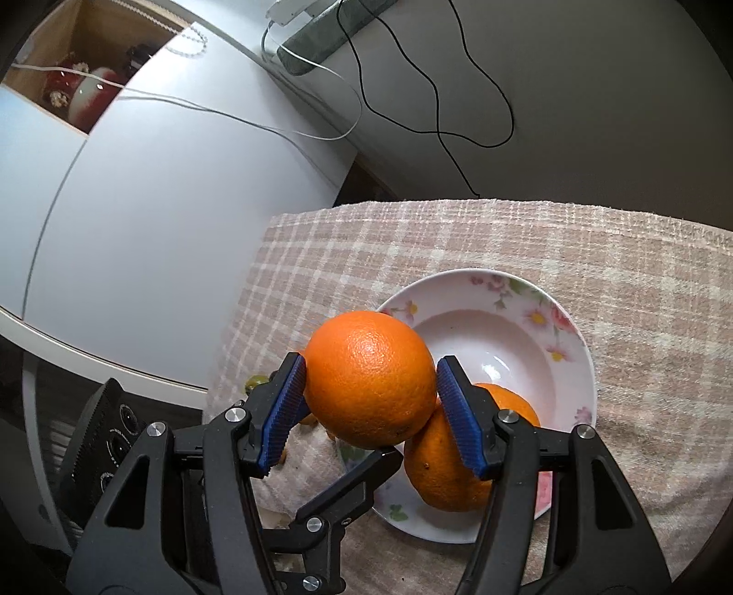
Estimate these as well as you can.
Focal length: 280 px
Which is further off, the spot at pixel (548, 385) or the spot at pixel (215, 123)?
Between the spot at pixel (215, 123) and the spot at pixel (548, 385), the one that lies farther from the camera is the spot at pixel (215, 123).
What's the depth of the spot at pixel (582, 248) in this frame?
By my estimate, the spot at pixel (582, 248) is 0.157 m from the camera.
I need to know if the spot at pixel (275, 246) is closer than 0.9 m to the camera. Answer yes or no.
Yes.
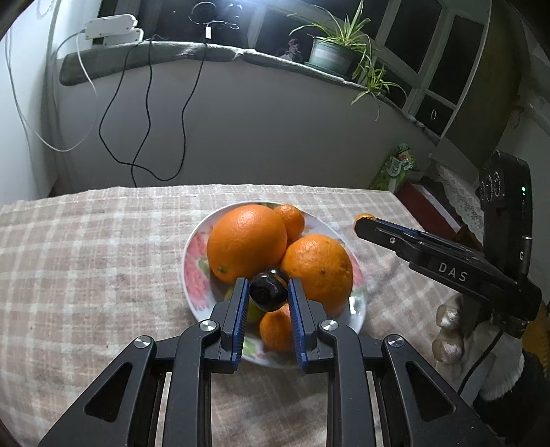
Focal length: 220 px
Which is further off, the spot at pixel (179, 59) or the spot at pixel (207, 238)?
Between the spot at pixel (207, 238) and the spot at pixel (179, 59), the one that lies farther from the camera is the spot at pixel (179, 59).
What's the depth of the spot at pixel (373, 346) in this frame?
By my estimate, the spot at pixel (373, 346) is 0.069 m from the camera.
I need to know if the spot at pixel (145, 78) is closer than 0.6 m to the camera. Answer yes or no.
Yes.
